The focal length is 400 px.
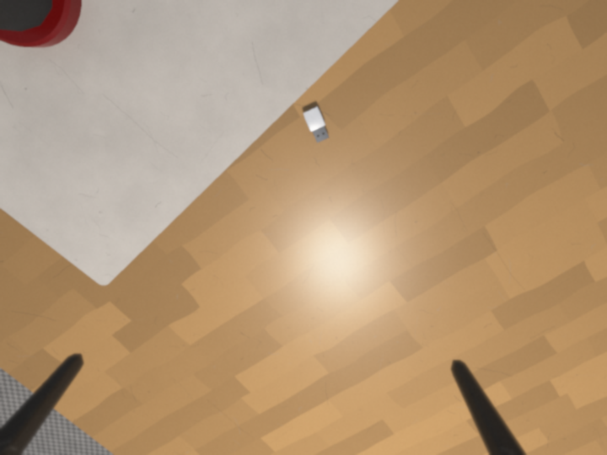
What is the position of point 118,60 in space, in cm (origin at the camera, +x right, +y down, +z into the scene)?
(-16.1, -14.6, 34.9)

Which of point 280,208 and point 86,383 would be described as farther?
point 86,383

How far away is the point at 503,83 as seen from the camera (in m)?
0.36

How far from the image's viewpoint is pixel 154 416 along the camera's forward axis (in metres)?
0.51

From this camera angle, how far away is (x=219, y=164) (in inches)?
15.14

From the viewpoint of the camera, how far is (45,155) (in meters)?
0.38

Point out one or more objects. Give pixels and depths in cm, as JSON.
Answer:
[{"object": "plug", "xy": [316, 124], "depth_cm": 36.3}]

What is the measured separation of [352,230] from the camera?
0.41 meters

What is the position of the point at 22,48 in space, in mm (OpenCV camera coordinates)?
(-243, -155, 346)

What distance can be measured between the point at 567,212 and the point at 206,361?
426 millimetres

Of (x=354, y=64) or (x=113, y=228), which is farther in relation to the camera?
(x=113, y=228)

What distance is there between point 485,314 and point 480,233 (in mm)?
102

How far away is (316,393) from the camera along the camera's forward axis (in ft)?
1.63

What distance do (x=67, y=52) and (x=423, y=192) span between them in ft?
1.14

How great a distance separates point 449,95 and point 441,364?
307 millimetres

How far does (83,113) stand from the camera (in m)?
0.37

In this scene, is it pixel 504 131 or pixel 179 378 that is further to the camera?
pixel 179 378

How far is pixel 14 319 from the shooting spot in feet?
1.49
